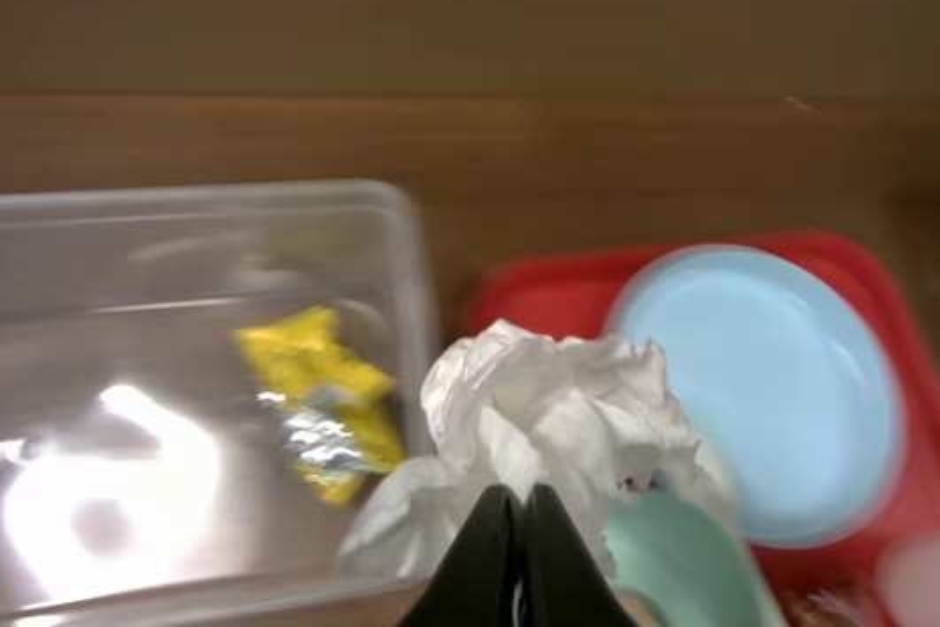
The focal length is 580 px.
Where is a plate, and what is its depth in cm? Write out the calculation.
Location: (781, 376)
Opposite edges: (690, 250), (865, 520)
Span in pixels = √((865 − 690)² + (520 − 250)²) = 322 px
True span ≈ 19.6 cm
Distance = focal length × true span / span in pixels = 580 × 19.6 / 322 = 35.3 cm
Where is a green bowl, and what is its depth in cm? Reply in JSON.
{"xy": [687, 567], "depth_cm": 30.3}
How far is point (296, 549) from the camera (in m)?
0.30
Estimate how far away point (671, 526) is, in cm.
30.4
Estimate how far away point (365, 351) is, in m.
0.35
